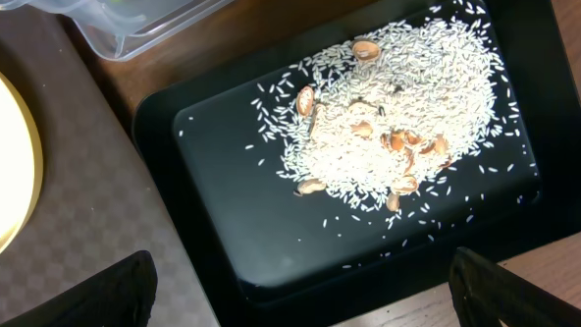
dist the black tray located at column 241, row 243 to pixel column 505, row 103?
8.9 inches

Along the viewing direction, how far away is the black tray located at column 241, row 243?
9.8 inches

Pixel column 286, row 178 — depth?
9.5 inches

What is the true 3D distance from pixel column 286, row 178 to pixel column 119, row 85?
5.6 inches

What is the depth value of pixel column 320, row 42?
8.6 inches

